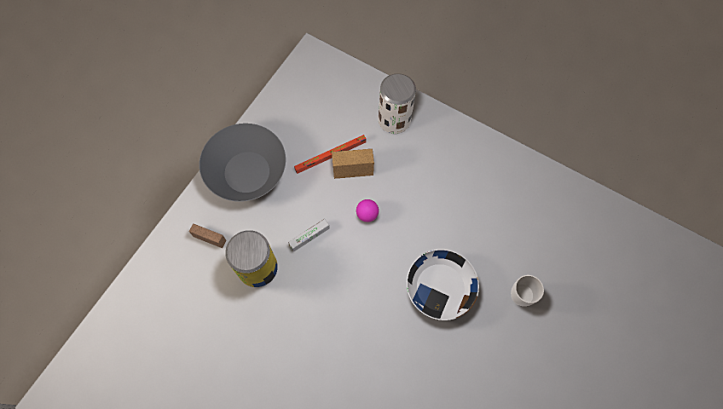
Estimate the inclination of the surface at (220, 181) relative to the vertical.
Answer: 39°.
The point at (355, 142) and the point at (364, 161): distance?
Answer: 7.7 cm.
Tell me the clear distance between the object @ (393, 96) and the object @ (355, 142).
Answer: 4.1 cm.
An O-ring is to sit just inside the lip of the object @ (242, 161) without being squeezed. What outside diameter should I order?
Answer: 15.8 cm.
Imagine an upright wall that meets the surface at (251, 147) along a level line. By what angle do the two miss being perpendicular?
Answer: 49°.
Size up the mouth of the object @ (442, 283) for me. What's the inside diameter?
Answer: 12.4 cm.
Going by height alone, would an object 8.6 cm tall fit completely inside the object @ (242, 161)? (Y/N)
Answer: N.
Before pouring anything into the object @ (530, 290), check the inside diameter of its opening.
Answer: 4.6 cm.
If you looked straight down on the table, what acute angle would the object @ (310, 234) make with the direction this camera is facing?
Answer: 54°.
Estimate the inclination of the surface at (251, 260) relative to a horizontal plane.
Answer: 0°.
